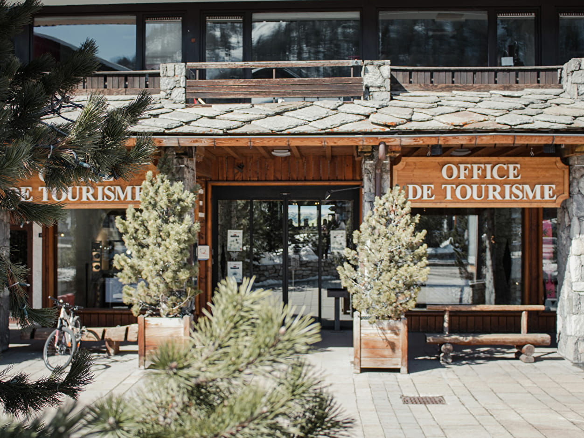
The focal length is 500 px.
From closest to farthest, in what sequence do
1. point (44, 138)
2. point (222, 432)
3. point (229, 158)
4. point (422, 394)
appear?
point (222, 432)
point (44, 138)
point (422, 394)
point (229, 158)

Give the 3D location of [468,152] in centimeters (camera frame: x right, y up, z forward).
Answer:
(296, 112, 849)

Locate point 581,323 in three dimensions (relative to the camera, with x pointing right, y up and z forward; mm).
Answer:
(4377, -1578, 7666)

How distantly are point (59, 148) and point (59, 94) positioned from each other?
0.57 metres

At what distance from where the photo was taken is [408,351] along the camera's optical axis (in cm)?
832

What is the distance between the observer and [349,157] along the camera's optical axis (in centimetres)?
976

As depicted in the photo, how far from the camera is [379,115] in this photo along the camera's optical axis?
7606mm

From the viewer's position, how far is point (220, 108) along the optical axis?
26.7ft

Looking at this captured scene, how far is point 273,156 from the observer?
9.56 meters

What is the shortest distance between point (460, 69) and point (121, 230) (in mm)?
6367

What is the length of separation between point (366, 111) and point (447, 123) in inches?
50.5

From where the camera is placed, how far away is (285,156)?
9140 mm

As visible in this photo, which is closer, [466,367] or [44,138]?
[44,138]

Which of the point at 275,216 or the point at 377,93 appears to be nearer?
the point at 377,93

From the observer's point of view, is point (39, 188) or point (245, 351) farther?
point (39, 188)

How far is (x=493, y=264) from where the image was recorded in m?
9.93

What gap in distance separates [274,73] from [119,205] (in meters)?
3.35

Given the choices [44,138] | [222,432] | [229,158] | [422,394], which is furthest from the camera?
[229,158]

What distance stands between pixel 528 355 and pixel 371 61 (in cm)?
521

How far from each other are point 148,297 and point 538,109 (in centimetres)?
656

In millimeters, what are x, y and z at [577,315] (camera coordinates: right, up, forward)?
(4331, -1464, 7696)

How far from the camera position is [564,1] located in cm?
950

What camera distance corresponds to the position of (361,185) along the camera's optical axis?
9661mm
